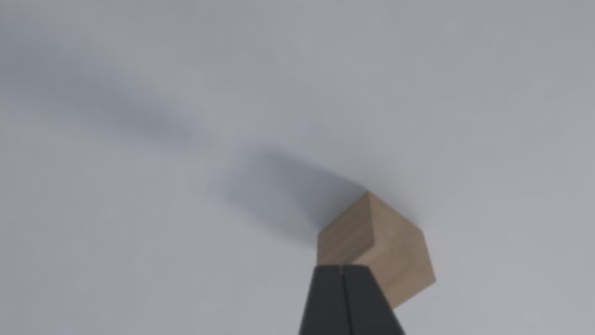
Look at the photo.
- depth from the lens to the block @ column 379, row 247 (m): 0.113
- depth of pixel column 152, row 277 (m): 0.164
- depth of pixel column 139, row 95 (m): 0.122
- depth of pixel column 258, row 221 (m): 0.144
